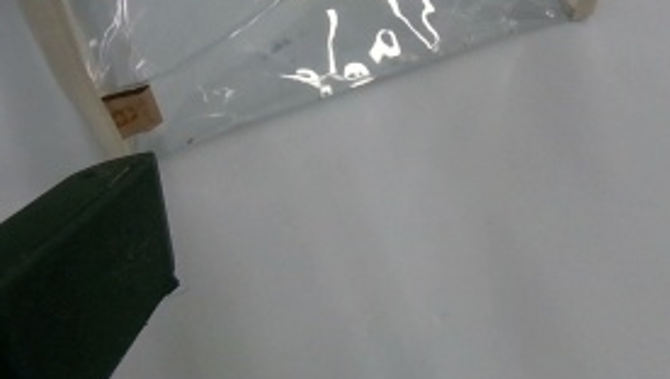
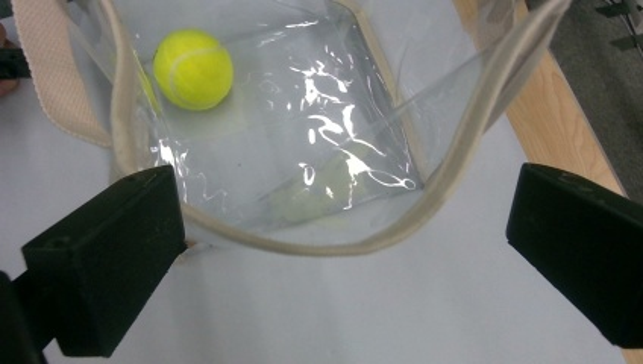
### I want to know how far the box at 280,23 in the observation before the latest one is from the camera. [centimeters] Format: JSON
{"value_cm": 26.9}

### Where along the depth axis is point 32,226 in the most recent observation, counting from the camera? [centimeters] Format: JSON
{"value_cm": 29.3}

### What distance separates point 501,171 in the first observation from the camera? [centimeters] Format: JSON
{"value_cm": 25.5}

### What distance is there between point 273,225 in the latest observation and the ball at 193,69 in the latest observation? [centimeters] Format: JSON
{"value_cm": 15.1}

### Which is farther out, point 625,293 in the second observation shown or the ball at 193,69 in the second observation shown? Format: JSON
{"value": "ball at 193,69 in the second observation shown"}

